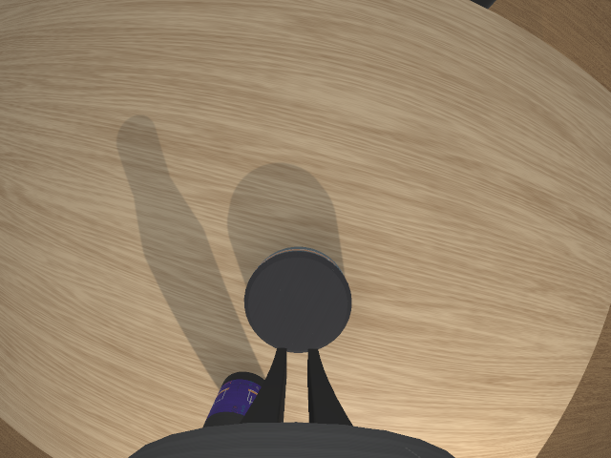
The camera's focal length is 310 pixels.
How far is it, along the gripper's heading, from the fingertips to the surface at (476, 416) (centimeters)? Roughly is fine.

14 cm.

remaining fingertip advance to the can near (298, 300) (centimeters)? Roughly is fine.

10 cm.

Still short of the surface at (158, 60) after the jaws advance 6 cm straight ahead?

Yes.

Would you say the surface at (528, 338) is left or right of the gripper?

Right.

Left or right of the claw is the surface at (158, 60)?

Left.

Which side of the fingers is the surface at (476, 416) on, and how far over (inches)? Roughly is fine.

8 in to the right.

